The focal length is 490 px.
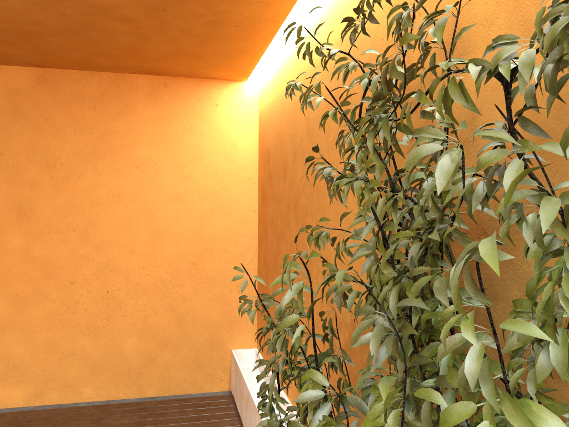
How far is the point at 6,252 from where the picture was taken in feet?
14.2

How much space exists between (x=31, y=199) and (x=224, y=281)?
1874mm

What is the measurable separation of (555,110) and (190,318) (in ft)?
13.3

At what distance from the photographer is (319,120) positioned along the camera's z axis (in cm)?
287

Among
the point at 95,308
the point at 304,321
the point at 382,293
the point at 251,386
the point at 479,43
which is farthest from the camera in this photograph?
the point at 95,308

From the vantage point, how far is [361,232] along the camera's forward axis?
5.74ft

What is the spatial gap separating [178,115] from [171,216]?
947 millimetres

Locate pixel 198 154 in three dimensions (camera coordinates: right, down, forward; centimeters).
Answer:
(-81, -56, 468)

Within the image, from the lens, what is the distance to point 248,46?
146 inches

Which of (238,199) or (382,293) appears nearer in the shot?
(382,293)

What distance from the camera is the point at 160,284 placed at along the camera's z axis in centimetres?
462

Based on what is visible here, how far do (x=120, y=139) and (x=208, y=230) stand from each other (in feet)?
3.79

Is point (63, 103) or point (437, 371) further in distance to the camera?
point (63, 103)

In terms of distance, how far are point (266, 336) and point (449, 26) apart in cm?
336

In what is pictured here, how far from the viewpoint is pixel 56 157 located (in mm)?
4393

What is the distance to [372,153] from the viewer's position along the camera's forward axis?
3.96 feet

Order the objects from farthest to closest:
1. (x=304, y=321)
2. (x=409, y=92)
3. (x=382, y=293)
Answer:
(x=304, y=321)
(x=409, y=92)
(x=382, y=293)

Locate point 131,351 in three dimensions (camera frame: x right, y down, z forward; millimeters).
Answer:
(-1419, 1280, 4569)

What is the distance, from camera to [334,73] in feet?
5.84

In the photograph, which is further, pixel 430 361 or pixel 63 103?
pixel 63 103

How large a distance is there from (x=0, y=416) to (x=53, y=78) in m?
2.93

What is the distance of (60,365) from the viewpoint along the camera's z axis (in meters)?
4.43

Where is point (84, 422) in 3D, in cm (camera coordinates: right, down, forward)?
(-164, 171, 404)
